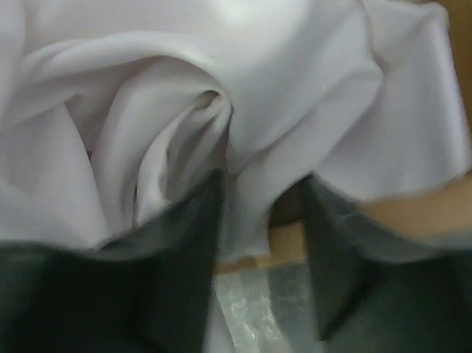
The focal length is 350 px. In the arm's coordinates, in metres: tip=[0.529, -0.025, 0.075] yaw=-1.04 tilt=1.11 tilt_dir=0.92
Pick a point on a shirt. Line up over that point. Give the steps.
Shirt: pixel (249, 18)
Where the gripper would land: (261, 181)
Offset right in the picture ~ 0.020 m (measured parallel to the ground, though from here the point appears left of the landing spot)
Offset up in the picture ~ 0.057 m
Picture right, in the arm's axes = (cos(yaw), sin(yaw)) = (cos(-1.04), sin(-1.04)) = (0.506, -0.862)
Picture up, in the arm's axes = (-sin(yaw), cos(yaw)) = (0.862, 0.506)
Move = offset right * picture right + offset up * picture up = 0.020 * (0.506, -0.862) + 0.057 * (0.862, 0.506) = (0.059, 0.012) m
Goal = tip + move = (0.529, -0.025) + (0.059, 0.012) = (0.588, -0.013) m
Length of the move = sqrt(0.059**2 + 0.012**2) = 0.060 m
Lined up before moving (within 0.02 m)? 0.060 >= 0.02, so no
